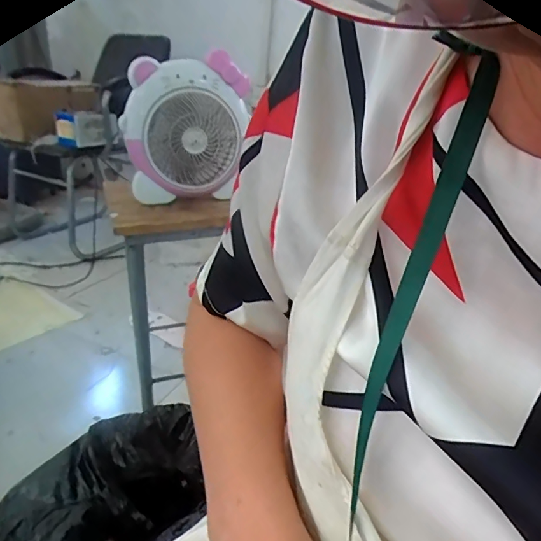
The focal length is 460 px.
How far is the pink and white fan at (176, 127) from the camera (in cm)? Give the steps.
Edges: (217, 50), (218, 199)
Physical span: about 30.5 cm
Apparent span = sqrt((218 - 217)^2 + (199 - 50)^2) = 149 px
Distance from the camera = focal length * physical span / apparent span = 460 * 30.5 / 149 = 94.2 cm
